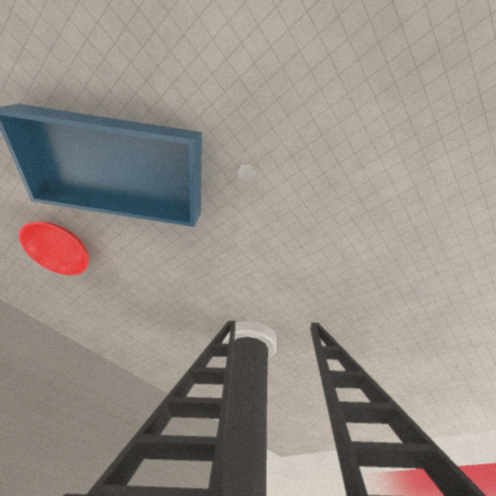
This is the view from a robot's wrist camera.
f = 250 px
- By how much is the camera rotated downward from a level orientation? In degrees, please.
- ~53°
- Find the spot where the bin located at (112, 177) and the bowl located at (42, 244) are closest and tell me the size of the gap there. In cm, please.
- ~3.4 cm
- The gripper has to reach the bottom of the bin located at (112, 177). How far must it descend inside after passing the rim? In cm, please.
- ~2.5 cm
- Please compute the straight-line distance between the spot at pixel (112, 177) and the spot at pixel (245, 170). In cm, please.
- ~14.7 cm
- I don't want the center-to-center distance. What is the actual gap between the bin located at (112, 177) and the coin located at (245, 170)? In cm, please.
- ~3.8 cm
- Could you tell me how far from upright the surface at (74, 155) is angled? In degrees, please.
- ~90°
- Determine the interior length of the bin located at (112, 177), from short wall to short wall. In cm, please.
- ~17.1 cm
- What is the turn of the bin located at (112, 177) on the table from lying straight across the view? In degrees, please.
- ~7°
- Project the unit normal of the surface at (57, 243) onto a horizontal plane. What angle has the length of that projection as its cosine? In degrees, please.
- ~90°
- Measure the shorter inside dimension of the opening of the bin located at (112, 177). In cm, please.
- ~8.2 cm
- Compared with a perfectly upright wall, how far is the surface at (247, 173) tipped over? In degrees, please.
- ~90°
